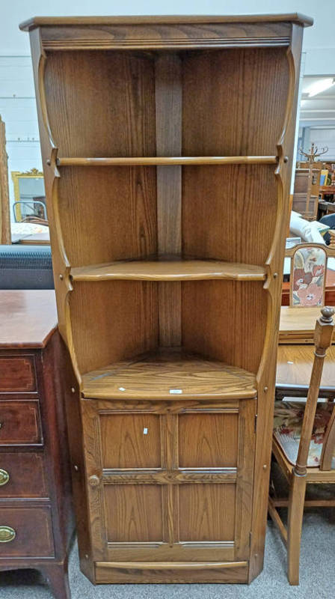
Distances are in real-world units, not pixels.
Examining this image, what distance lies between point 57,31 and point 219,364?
107 cm

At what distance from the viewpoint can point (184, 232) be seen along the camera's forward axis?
143 cm

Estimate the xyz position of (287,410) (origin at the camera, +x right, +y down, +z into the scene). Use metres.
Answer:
(0.48, 0.45, 1.64)

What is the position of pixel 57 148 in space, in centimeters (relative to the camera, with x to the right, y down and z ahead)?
(-29, -39, 107)

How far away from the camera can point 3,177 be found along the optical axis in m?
1.92

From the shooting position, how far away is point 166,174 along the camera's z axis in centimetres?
135

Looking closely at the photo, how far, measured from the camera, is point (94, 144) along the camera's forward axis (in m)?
1.25

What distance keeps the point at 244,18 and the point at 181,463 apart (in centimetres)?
124

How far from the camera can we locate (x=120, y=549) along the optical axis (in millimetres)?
1389

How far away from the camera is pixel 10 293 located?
154 cm

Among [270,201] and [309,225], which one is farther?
[309,225]

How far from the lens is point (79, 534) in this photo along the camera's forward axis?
4.58 feet

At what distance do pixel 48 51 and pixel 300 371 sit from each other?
1.32 meters

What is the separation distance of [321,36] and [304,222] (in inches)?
64.3

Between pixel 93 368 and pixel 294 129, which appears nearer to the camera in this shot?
pixel 294 129

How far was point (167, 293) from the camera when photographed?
4.86ft

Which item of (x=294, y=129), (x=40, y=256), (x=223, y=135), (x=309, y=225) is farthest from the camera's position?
(x=309, y=225)

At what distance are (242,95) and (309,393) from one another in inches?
35.4

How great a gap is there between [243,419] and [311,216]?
5.66 metres

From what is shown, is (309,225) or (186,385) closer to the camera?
(186,385)

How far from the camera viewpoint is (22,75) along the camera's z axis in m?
3.93

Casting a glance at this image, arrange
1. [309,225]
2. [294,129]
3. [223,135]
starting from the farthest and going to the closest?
1. [309,225]
2. [223,135]
3. [294,129]

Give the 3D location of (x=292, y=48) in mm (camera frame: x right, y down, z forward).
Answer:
(304, -613, 1000)
